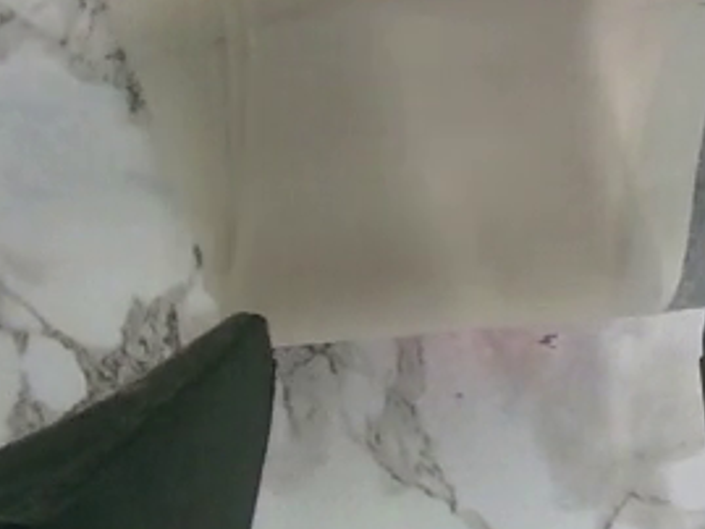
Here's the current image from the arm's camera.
> Am I right that the point at (x=328, y=394) is closer to the camera than the point at (x=158, y=132), or not? (yes/no)
No
> So how far away from us is the point at (x=554, y=184) in this picture in metres?
0.170
> Estimate depth: the point at (x=627, y=213). Use metres.
0.174
> how far past the point at (x=197, y=467) is the point at (x=326, y=19), depth-wise
Use metres.
0.037
> For this image, determine the depth of the point at (x=360, y=64). Use metres.
0.158
> need distance the point at (x=197, y=467) to the point at (x=360, y=64)
Use metres.
0.069
